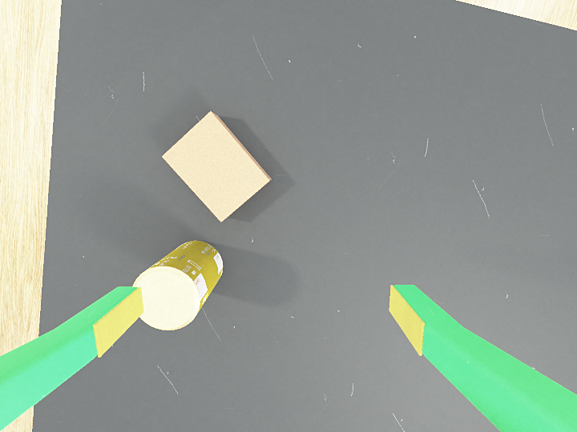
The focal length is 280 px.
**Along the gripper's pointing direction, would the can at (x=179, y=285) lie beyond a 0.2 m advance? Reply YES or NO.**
NO

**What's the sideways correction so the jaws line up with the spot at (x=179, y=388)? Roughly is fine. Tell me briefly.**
Something like 0.16 m to the left.

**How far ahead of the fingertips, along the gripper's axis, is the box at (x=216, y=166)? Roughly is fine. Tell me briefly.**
It's 0.24 m.

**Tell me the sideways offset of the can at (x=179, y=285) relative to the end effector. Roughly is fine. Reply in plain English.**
0.11 m to the left to line up with the can at (x=179, y=285).

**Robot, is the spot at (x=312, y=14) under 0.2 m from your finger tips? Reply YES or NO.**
NO

